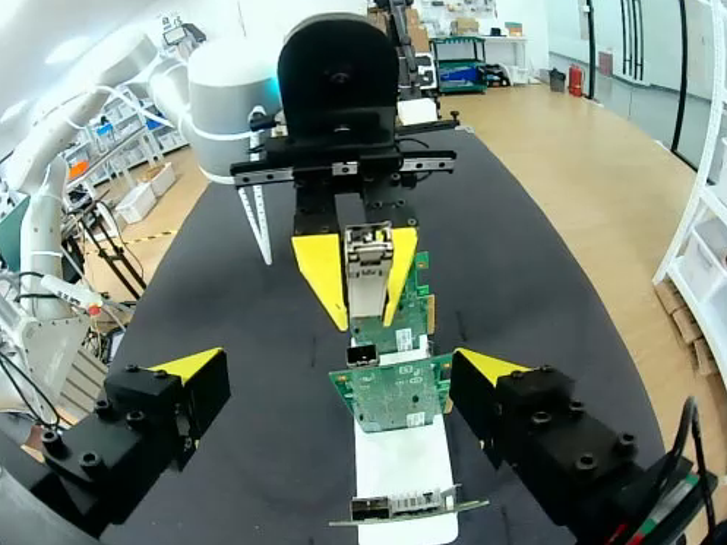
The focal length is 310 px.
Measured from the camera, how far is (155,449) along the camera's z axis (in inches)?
2.16

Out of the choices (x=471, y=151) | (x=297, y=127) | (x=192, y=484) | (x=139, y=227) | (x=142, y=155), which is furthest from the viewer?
(x=142, y=155)

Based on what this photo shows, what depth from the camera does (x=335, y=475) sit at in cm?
23.0

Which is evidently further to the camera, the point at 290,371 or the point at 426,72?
the point at 426,72

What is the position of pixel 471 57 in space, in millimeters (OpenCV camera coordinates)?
(1427, -2693, 3054)

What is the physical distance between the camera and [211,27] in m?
2.529

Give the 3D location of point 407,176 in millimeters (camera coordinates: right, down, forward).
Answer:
(28, -61, 189)

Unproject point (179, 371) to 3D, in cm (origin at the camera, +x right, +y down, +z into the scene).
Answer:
(-5.7, 3.2, 8.0)

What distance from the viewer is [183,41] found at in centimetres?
249.6

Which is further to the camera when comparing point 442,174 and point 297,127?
point 442,174

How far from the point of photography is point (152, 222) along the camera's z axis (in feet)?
7.594

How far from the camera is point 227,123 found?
0.269 metres

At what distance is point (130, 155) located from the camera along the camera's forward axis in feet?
11.386

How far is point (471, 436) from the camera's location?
236mm

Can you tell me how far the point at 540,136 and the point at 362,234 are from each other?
9.087 ft

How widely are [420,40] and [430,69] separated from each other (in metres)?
0.332

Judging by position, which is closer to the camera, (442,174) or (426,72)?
(442,174)

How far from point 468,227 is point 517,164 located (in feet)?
6.058

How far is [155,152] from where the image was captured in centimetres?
348.4

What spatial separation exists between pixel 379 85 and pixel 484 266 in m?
0.282

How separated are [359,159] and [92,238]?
1.746 metres

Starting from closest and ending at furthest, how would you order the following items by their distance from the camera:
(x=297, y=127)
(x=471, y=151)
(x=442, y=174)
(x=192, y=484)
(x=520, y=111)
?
(x=297, y=127) < (x=192, y=484) < (x=442, y=174) < (x=471, y=151) < (x=520, y=111)

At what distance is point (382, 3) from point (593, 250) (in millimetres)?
2026
